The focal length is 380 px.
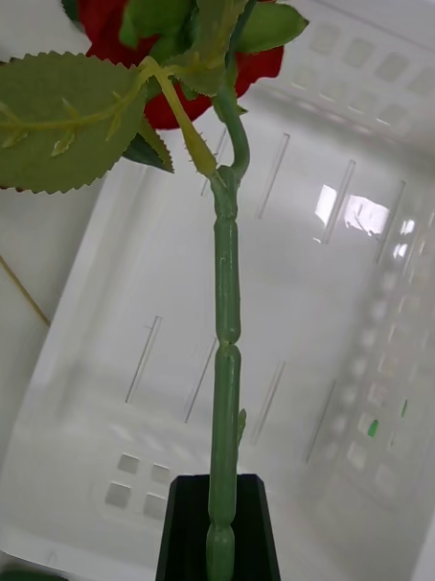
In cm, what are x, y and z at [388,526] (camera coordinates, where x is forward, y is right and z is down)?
(23.1, 10.7, 14.7)

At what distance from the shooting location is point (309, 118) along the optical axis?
315 millimetres

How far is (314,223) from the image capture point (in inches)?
12.42

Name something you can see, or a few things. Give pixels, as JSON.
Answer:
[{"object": "red flower", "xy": [171, 47]}]

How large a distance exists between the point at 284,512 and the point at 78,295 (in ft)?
0.757

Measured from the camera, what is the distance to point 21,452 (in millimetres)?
247

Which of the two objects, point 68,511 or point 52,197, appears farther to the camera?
point 52,197

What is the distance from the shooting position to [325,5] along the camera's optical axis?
232 millimetres

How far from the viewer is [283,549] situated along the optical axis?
250 millimetres

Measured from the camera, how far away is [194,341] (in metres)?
0.304

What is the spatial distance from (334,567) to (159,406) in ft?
0.531

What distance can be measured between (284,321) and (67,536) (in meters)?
0.208

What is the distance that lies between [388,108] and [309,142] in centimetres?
6.2

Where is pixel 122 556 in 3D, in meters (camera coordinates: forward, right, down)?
(0.198, -0.052, 0.144)

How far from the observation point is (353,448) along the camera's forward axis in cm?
29.9

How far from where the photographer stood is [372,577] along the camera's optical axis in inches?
8.81

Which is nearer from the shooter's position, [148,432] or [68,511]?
[68,511]
